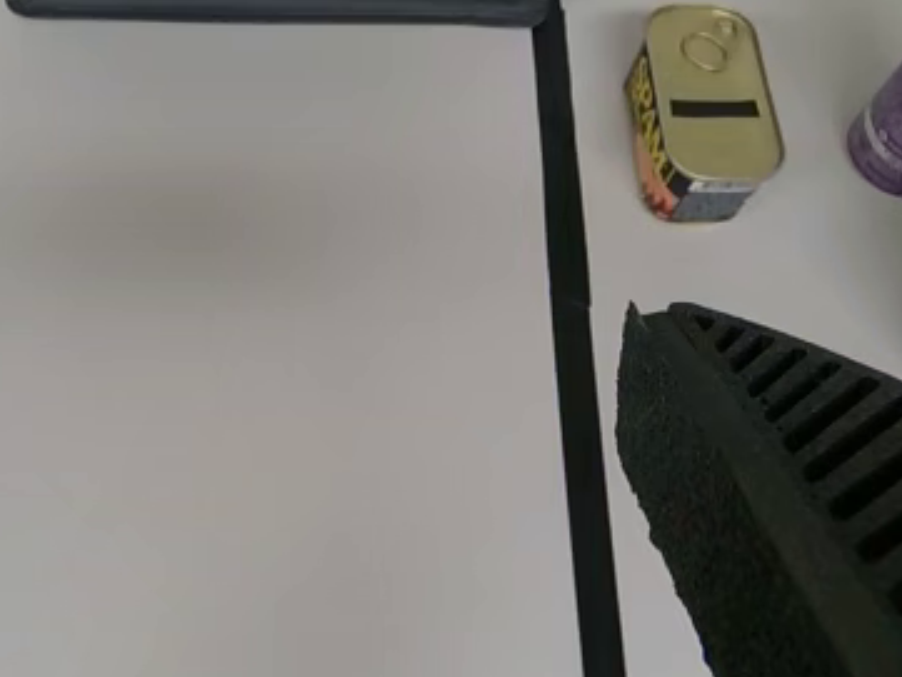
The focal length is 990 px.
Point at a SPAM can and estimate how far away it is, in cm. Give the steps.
Pixel: (710, 146)
Endpoints: (680, 7), (722, 218)
Span in pixels = sqrt((722 - 680)^2 + (218 - 7)^2) = 215 px
Actual span: about 10.8 cm
Distance = focal length * actual span / span in pixels = 990 * 10.8 / 215 = 49.7 cm
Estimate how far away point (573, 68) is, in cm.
53.0
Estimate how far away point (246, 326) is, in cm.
46.5
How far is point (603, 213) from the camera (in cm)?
49.3
